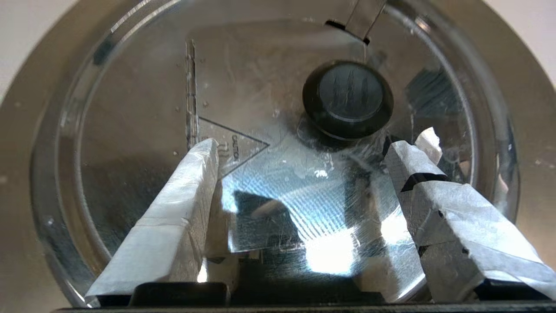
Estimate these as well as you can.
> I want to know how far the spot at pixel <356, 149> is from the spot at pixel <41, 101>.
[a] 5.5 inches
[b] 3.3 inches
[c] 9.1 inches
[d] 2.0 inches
[a] 5.5 inches
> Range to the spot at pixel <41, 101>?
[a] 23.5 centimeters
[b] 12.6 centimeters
[b] 12.6 centimeters
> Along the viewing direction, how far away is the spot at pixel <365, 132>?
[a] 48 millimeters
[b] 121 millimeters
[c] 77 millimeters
[b] 121 millimeters
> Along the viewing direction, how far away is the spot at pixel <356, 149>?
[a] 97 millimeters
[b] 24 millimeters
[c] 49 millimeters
[a] 97 millimeters
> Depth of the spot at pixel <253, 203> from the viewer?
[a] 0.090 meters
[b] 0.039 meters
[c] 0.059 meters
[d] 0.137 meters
[a] 0.090 meters
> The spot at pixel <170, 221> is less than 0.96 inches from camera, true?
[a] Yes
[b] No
[b] No
